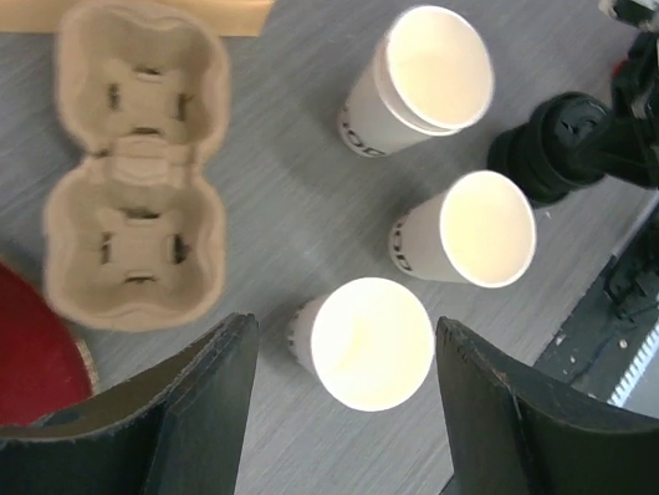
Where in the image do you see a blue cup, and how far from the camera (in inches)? I don't see a blue cup.
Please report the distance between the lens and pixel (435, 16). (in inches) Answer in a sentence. Its depth is about 13.6 in.
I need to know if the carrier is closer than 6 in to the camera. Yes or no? No
